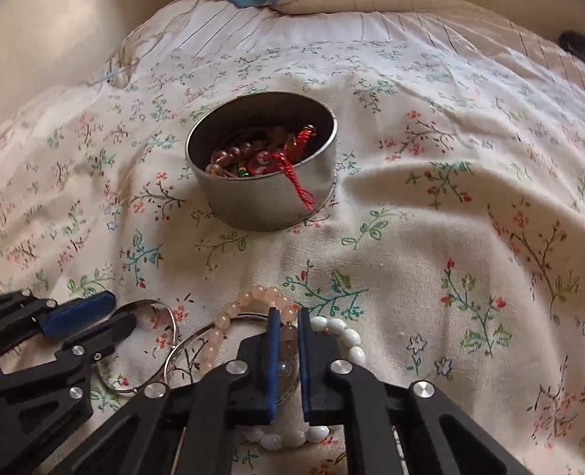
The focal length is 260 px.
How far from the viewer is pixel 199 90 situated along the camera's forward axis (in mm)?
347

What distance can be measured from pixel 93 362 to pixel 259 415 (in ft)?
0.35

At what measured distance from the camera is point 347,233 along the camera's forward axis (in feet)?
0.49

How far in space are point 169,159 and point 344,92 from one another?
0.562 ft

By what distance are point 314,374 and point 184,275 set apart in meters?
0.11

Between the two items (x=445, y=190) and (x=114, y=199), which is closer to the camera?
(x=445, y=190)

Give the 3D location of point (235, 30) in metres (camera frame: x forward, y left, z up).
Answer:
(0.515, 0.144, 0.541)

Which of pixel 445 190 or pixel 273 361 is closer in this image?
pixel 273 361

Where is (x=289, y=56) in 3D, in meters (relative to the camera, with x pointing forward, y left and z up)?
(0.340, 0.004, 0.283)

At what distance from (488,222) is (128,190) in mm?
270

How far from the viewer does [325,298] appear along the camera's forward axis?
0.13m

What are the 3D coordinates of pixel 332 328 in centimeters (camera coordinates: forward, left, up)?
(11.9, -1.9, -4.3)

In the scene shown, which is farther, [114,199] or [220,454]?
[114,199]

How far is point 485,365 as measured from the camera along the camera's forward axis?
87mm

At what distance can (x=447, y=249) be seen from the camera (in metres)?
0.12

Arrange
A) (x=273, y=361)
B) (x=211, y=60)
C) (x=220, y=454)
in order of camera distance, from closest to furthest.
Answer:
(x=220, y=454)
(x=273, y=361)
(x=211, y=60)

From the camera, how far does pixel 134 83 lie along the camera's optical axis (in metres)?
0.40

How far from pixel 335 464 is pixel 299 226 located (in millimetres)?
132

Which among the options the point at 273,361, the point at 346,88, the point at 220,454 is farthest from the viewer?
the point at 346,88

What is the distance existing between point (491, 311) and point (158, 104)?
0.43 metres

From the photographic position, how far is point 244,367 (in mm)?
75

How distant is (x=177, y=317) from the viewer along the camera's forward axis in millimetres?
136

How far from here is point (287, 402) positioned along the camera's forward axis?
0.328 feet
